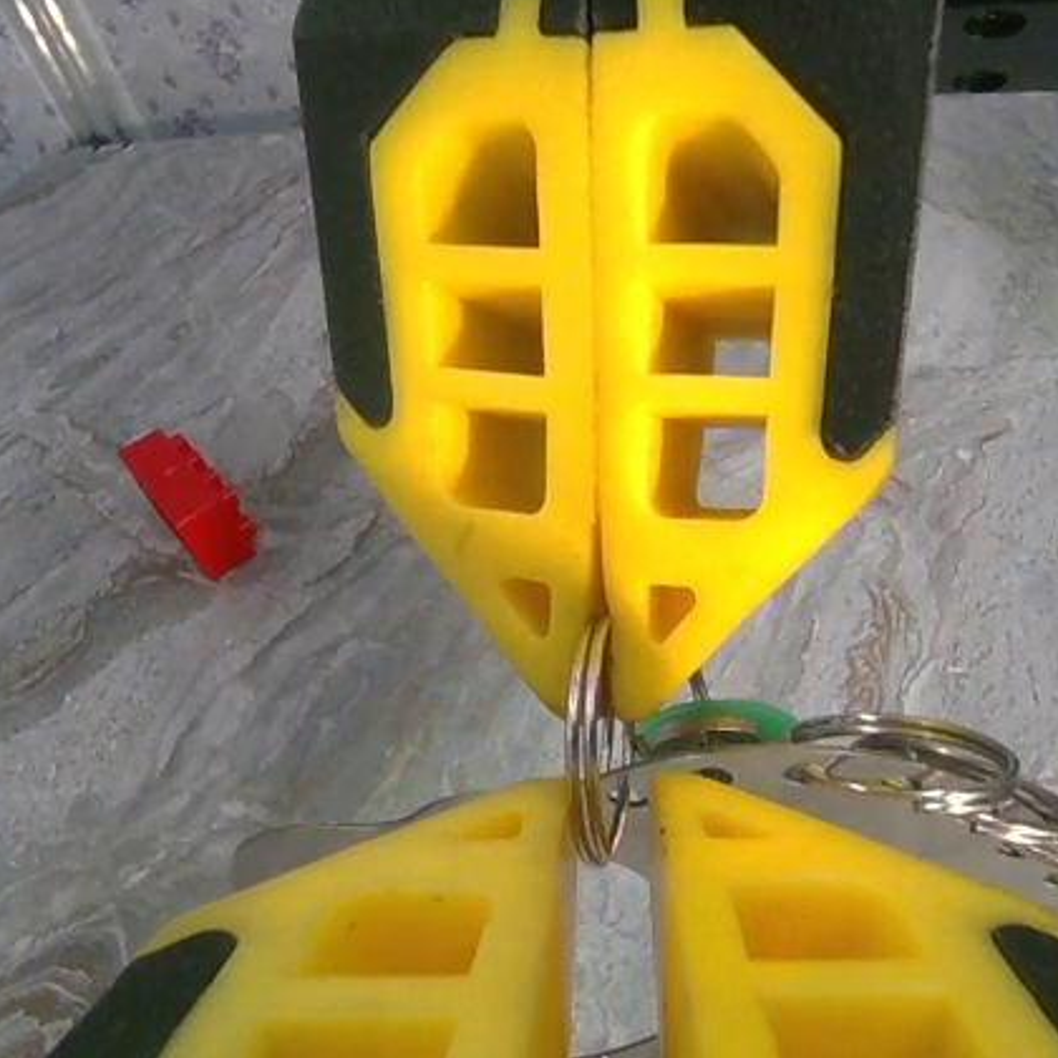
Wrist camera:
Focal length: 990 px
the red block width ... 1.0 inches
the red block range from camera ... 14.2 inches
